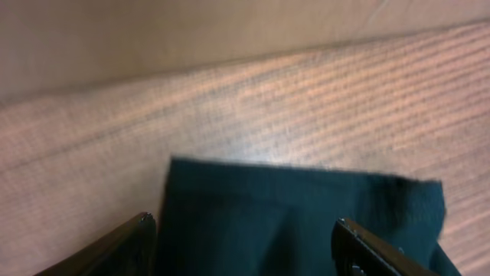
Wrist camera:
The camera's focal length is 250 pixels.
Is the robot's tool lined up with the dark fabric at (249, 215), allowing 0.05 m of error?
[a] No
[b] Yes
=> [b]
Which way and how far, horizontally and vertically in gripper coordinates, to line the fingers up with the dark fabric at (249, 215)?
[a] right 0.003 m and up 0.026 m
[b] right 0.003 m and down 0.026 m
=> [b]
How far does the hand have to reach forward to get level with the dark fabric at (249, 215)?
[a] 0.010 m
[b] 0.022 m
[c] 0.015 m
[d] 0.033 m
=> [d]
